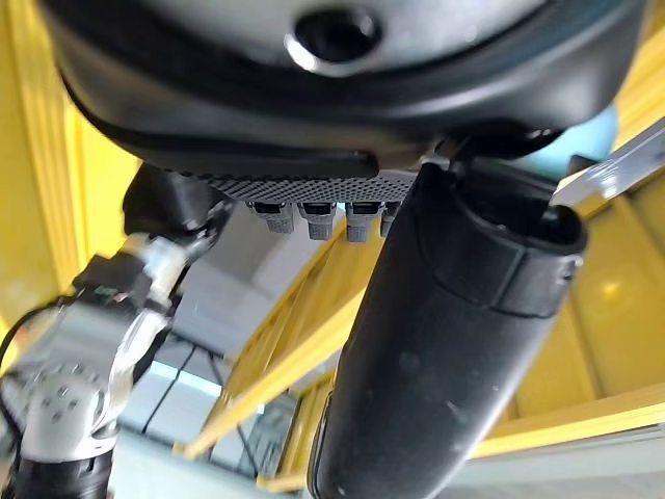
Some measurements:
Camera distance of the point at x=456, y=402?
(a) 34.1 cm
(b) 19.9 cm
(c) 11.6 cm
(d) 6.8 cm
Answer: d
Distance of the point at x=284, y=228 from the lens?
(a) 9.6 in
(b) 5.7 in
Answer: b
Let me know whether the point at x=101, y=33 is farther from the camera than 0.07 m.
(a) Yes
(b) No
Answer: b
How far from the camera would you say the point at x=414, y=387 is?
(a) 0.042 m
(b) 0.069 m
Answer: b
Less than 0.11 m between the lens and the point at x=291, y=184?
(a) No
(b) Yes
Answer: b
